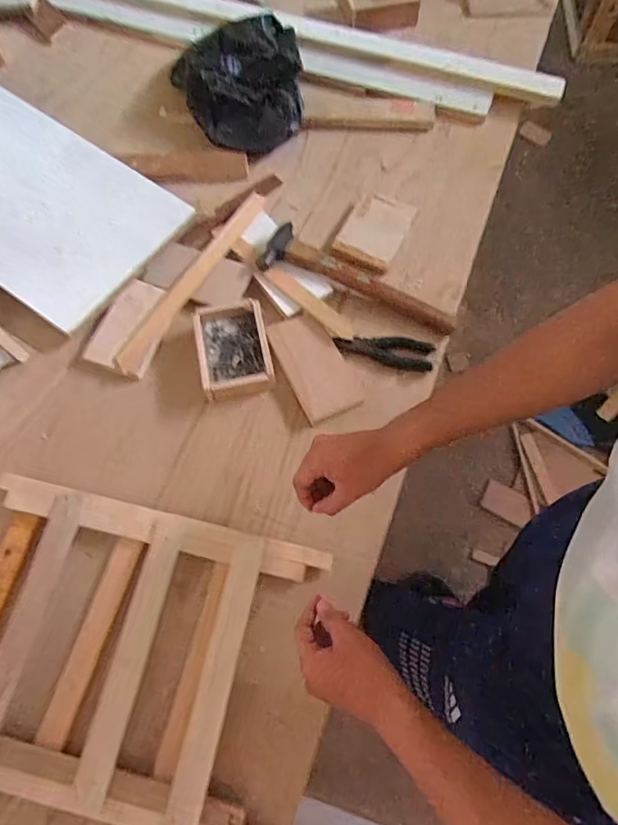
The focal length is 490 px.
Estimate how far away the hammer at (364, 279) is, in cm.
72.6
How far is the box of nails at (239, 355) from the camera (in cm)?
68.9
